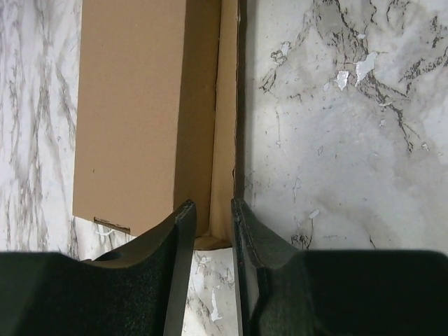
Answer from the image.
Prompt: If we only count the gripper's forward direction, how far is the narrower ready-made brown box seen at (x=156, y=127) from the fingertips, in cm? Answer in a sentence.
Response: The forward offset of the narrower ready-made brown box seen at (x=156, y=127) from the gripper's fingertips along the gripper's axis is 4.5cm.

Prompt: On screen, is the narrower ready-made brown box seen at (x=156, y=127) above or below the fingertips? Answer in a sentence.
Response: The narrower ready-made brown box seen at (x=156, y=127) appears above the fingertips in the image.

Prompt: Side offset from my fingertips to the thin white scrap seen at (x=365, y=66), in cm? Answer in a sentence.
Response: The horizontal offset in the image from the tool tip to the thin white scrap seen at (x=365, y=66) is 7.2cm to the right.

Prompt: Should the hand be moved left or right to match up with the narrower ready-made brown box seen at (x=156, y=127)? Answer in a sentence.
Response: To reach the narrower ready-made brown box seen at (x=156, y=127), the hand has to go left.

